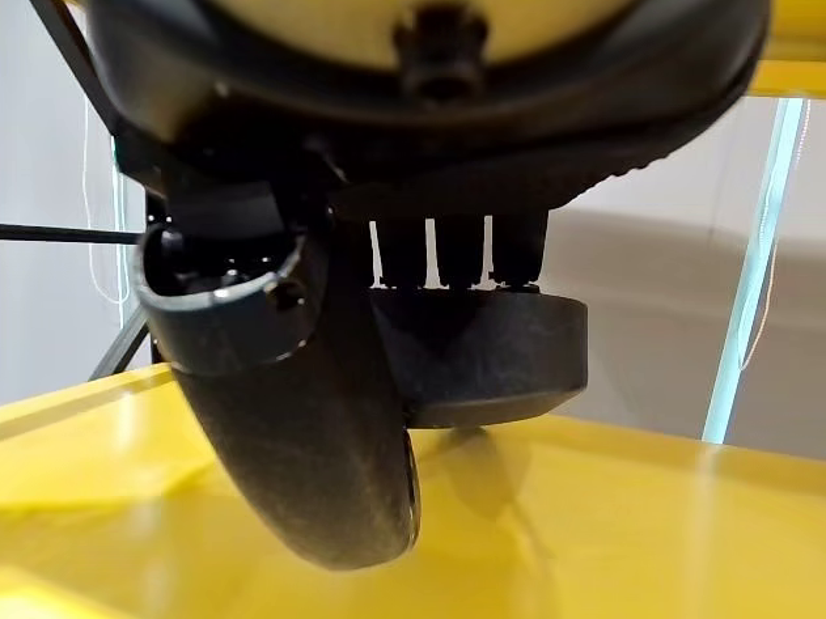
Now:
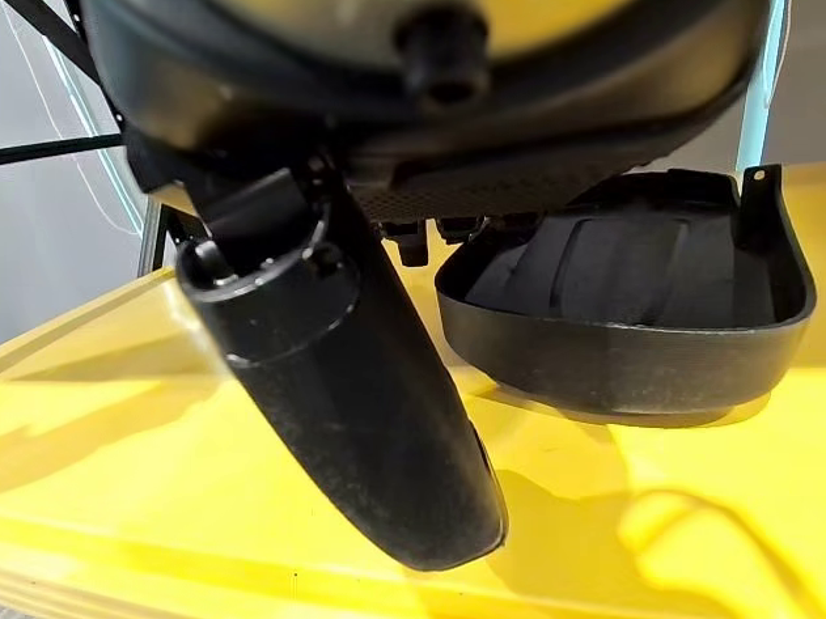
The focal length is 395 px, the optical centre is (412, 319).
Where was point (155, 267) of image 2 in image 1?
[117, 370]
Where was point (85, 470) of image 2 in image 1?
out of view
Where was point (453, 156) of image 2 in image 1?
on the gripper
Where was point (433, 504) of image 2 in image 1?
on the gripper
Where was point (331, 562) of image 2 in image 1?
out of view
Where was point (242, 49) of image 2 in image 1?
on the gripper
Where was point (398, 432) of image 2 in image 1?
on the gripper
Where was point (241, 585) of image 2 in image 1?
out of view
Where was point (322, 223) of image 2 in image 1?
on the gripper
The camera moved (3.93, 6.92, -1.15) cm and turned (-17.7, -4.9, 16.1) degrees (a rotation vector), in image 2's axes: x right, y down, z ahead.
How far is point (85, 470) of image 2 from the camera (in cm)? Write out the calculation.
Match in image 1: out of view, so can't triangulate
Depth ≈ 18.7 cm
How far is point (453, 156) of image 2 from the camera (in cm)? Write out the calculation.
Match in image 1: it moves with the camera, so can't triangulate
Depth ≈ 5.9 cm
